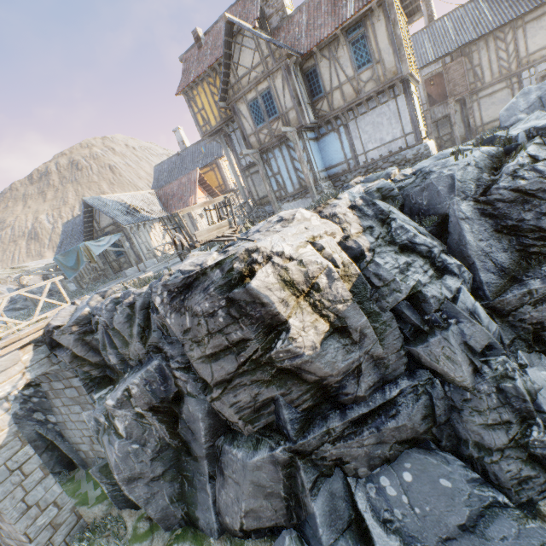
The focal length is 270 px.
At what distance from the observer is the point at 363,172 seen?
581 inches

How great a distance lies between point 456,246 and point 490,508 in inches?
237

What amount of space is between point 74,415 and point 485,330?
13.6 meters

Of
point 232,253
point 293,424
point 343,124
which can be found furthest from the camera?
point 343,124

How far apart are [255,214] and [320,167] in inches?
248

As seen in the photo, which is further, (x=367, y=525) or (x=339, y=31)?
(x=339, y=31)

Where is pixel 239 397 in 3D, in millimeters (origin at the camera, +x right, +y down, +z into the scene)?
(-790, 2911, 6402)

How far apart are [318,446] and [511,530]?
399 cm

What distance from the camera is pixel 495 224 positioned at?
7.75m

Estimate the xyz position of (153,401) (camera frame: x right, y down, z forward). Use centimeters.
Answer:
(-314, 336, 715)

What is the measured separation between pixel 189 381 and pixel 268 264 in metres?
3.63

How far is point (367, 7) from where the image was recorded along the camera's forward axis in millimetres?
11461

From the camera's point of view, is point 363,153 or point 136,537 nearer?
point 136,537

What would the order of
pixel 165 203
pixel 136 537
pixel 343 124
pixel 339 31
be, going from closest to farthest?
pixel 136 537
pixel 339 31
pixel 343 124
pixel 165 203

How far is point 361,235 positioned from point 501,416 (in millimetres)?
5071

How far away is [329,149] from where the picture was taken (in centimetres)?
1541

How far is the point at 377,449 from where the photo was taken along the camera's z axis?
6.53m

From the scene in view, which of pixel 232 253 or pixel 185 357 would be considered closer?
pixel 232 253

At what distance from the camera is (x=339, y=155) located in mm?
15273

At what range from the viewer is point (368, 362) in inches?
256

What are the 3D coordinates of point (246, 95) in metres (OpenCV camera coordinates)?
(-1.42, -9.64, 14.87)

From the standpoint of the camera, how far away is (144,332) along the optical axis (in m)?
7.30

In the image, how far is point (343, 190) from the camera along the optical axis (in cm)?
1109
